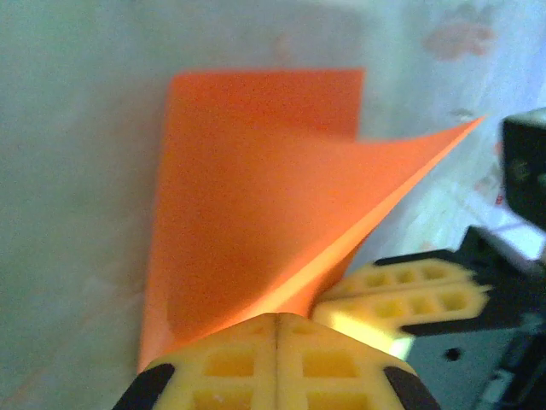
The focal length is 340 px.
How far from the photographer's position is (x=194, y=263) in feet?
0.277

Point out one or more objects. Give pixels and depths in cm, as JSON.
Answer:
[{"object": "paper", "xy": [256, 205], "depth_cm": 9.6}]

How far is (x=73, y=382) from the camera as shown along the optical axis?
6.9 cm

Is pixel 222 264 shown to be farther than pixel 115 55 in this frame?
Yes

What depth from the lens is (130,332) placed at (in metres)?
0.076

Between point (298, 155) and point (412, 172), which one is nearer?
point (298, 155)

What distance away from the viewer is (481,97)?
0.278m

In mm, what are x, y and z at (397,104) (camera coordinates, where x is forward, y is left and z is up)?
(152, -56, 45)

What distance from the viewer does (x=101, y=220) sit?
6.4 cm

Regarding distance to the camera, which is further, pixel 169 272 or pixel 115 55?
pixel 169 272

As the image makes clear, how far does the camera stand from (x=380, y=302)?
12.9 centimetres

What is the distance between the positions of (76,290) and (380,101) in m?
0.127

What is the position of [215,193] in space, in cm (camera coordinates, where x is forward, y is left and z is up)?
(8.4, 1.4, 0.3)

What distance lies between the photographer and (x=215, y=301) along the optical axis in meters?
0.093

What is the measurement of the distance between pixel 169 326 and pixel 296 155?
0.197ft

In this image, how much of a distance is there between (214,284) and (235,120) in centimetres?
4.4

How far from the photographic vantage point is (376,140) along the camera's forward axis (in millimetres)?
146
